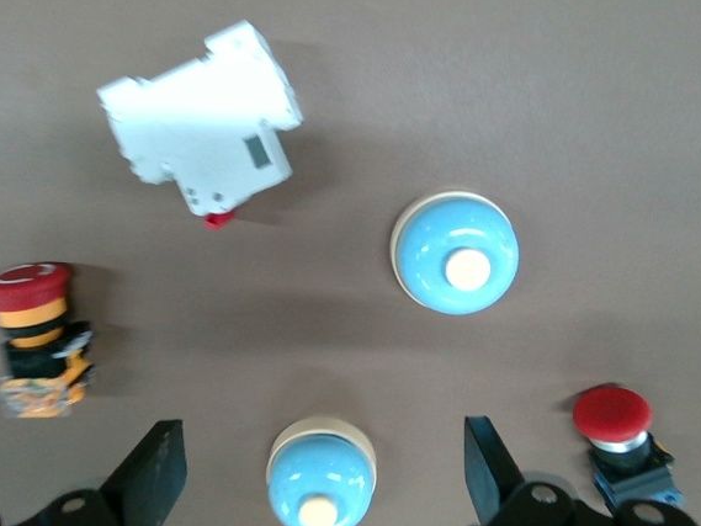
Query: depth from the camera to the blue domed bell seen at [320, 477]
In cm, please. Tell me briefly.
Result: Around 25.4 centimeters.
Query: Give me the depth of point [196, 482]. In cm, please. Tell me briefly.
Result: Maybe 29.4 centimeters.
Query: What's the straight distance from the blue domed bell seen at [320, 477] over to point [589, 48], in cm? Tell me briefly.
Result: Roughly 25.5 centimeters in a straight line.
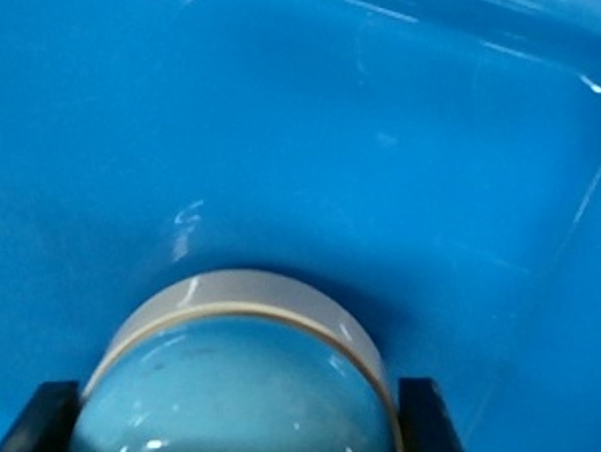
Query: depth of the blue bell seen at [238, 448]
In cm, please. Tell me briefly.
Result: Around 12.5 centimeters.
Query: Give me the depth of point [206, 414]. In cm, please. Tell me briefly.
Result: Maybe 12.6 centimeters.
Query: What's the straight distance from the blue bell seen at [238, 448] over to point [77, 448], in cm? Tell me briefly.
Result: Roughly 3.1 centimeters in a straight line.
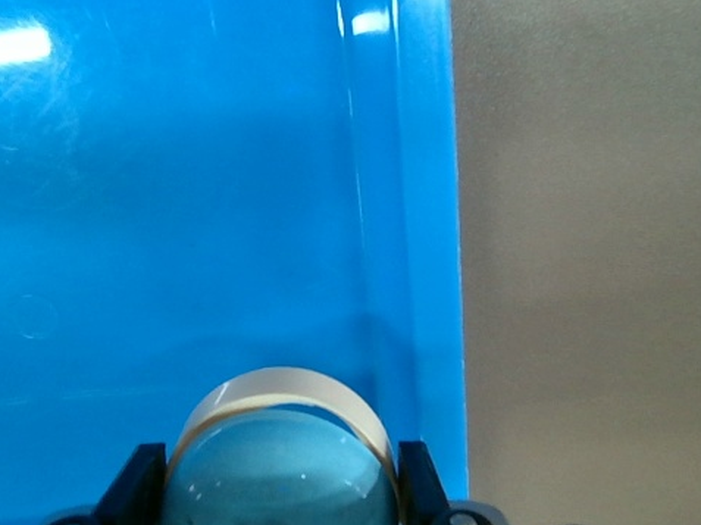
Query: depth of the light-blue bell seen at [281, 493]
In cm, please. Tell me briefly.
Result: Around 12.2 centimeters.
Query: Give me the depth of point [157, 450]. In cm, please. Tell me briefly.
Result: Maybe 14.6 centimeters.
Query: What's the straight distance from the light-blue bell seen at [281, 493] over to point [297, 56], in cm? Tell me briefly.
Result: Roughly 11.7 centimeters in a straight line.
